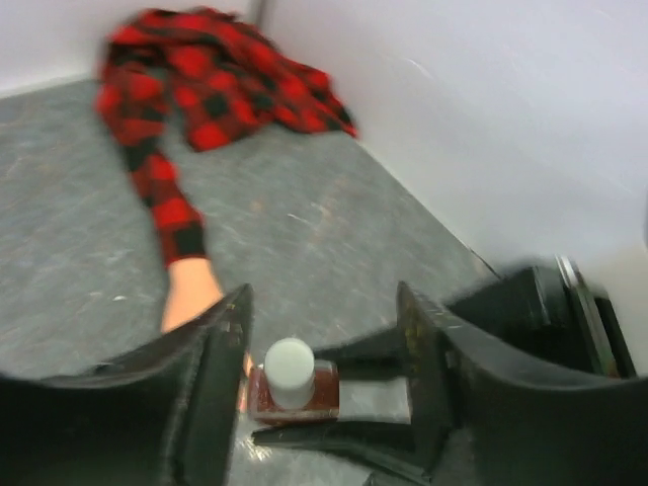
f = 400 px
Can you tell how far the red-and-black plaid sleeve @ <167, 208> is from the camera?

about 0.492 meters

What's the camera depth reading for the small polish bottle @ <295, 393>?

about 0.127 meters

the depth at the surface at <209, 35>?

about 0.643 meters

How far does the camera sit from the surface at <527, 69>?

about 0.564 meters

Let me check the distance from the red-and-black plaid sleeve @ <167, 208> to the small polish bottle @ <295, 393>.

about 0.422 meters

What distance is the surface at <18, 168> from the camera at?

about 0.506 meters

